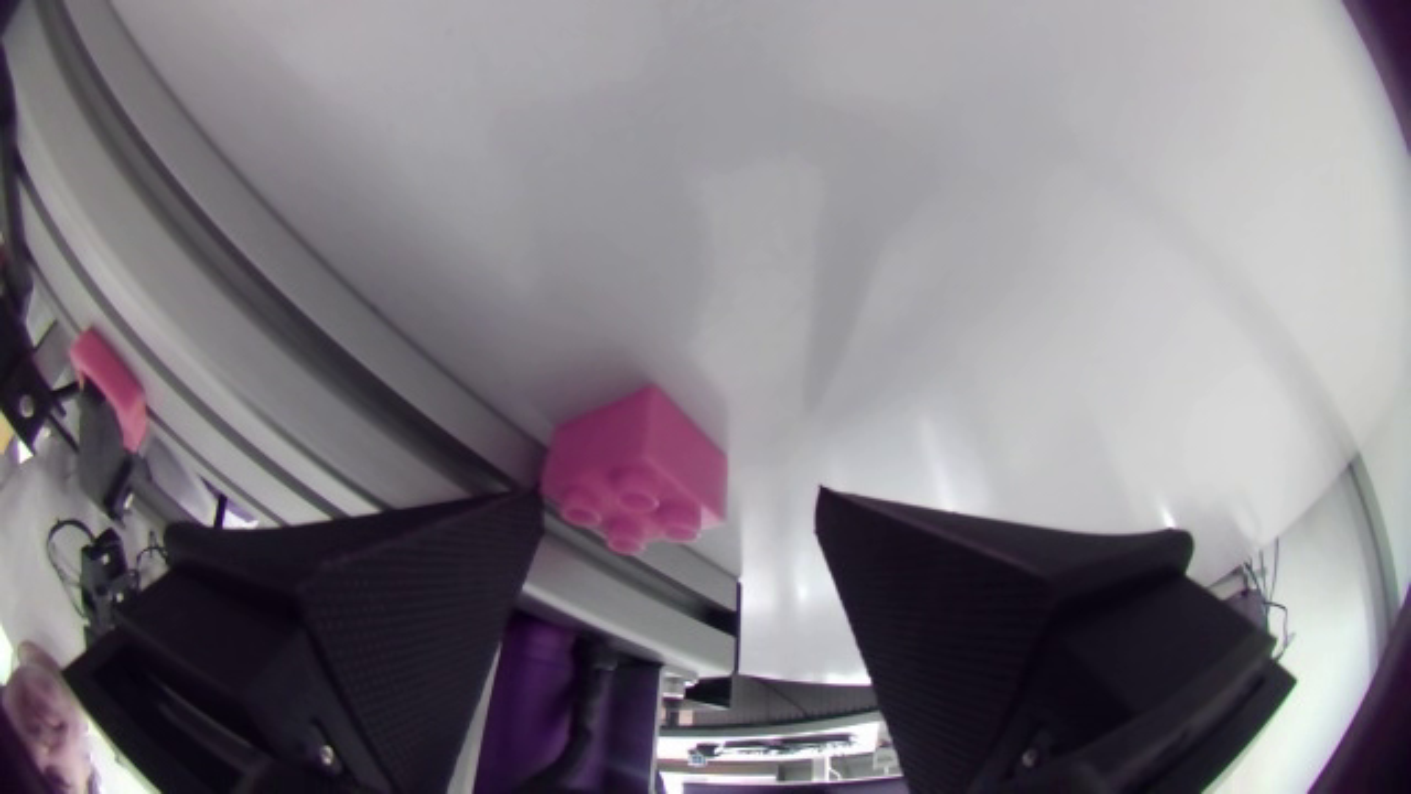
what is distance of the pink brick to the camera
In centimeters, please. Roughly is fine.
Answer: 10 cm
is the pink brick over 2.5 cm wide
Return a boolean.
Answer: true
